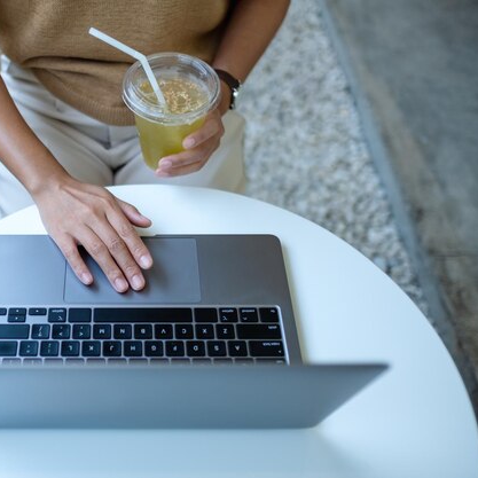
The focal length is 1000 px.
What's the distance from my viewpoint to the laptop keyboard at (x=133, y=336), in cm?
79.8 centimetres

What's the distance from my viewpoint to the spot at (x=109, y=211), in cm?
87.8 centimetres

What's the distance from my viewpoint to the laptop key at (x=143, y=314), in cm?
81.3 centimetres

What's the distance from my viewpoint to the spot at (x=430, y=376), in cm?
78.8 centimetres

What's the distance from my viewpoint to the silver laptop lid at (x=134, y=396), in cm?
69.4 centimetres

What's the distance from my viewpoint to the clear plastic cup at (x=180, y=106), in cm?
90.9 centimetres

